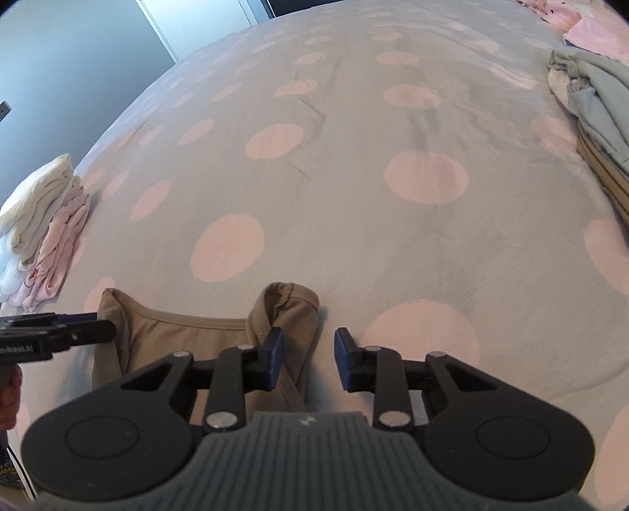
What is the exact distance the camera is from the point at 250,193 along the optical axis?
0.919 ft

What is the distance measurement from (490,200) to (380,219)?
0.090 meters

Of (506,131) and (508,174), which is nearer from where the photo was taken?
(508,174)

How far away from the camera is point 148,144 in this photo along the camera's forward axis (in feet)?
1.585

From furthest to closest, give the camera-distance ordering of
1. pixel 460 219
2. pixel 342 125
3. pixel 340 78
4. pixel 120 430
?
pixel 340 78
pixel 342 125
pixel 460 219
pixel 120 430

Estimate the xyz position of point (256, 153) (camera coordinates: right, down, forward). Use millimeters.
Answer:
(-62, -127, 317)

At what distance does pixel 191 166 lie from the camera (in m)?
0.354

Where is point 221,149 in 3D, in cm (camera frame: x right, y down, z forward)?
(-11.6, -15.1, 35.1)

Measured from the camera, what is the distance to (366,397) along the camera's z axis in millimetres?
152

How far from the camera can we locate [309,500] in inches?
1.38

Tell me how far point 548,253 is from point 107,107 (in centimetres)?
232.1

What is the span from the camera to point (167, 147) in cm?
42.9

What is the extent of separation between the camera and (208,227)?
0.273 m

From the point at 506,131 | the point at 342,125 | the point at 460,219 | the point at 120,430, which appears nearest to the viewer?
the point at 120,430

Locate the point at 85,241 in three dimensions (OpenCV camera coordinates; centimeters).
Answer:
(-36.2, -3.7, 36.9)

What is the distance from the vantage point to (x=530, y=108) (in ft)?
0.761

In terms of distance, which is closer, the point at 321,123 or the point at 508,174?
the point at 508,174

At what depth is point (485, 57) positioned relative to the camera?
1.036 ft

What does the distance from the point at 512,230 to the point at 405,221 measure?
8.3 cm

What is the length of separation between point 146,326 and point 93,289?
143mm

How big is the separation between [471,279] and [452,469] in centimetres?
15.5

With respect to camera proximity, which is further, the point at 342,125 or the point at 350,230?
the point at 342,125

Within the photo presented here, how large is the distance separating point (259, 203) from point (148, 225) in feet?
0.514
